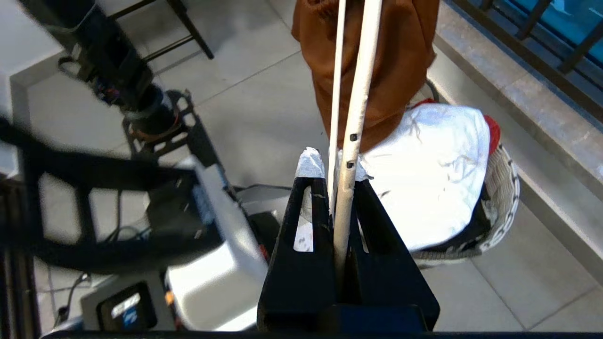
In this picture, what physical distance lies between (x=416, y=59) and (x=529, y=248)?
2.469ft

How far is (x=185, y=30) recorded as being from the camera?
4.680 ft

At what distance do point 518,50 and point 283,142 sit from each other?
2.397ft

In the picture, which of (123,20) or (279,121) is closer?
(279,121)

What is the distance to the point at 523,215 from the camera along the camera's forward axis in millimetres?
883

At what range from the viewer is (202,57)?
1.341 meters

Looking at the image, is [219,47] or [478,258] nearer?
[478,258]

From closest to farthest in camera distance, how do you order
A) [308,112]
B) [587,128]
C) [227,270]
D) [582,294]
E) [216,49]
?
[227,270] < [587,128] < [582,294] < [308,112] < [216,49]

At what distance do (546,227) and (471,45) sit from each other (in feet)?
1.808

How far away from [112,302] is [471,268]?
0.866m

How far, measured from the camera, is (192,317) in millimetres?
303

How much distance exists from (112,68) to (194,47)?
103.4cm

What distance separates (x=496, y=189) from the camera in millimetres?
664

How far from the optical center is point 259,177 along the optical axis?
3.524 ft

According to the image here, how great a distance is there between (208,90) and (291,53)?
376 mm

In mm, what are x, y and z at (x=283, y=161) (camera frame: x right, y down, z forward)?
(-70, -28, 1083)

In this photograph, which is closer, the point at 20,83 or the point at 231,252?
the point at 231,252

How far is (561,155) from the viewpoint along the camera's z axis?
68.4 centimetres

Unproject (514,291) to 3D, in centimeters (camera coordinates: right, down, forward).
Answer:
(56.7, 32.9, 81.4)

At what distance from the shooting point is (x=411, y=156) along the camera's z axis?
0.624 m

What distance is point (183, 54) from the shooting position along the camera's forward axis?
4.484ft

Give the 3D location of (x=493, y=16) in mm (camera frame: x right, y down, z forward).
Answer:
(492, -396, 787)

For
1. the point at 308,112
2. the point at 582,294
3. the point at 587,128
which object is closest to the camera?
the point at 587,128
